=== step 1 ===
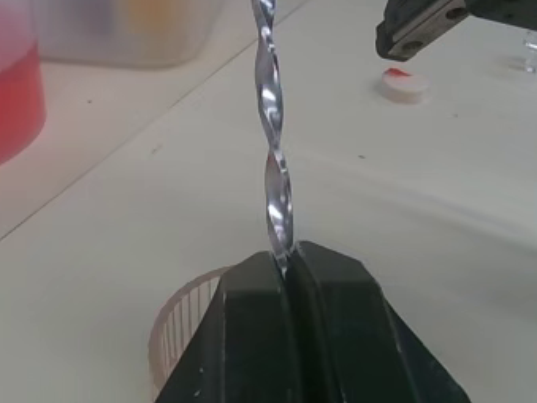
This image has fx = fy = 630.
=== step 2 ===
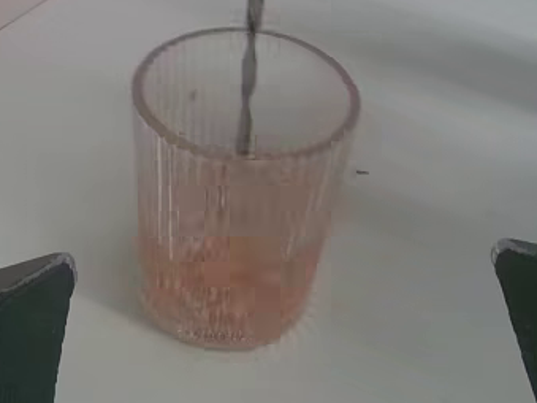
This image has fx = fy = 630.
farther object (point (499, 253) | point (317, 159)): point (317, 159)
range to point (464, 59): 39.7 centimetres
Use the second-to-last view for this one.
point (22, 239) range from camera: 35.6 centimetres
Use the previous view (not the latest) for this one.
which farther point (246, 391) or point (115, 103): point (115, 103)
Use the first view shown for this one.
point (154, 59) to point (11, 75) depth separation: 12.1 centimetres
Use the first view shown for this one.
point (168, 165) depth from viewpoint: 41.9 centimetres
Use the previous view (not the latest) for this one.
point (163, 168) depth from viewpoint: 41.5 centimetres
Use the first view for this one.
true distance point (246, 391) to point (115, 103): 44.3 centimetres
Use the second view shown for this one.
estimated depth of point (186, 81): 22.1 centimetres
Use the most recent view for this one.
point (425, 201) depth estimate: 30.0 centimetres
